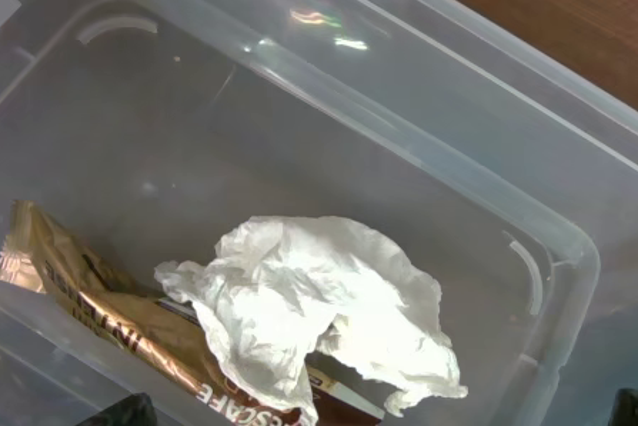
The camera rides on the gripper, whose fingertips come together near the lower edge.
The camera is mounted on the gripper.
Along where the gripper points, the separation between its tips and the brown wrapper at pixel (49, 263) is 4 inches.
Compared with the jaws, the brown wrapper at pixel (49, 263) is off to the left.
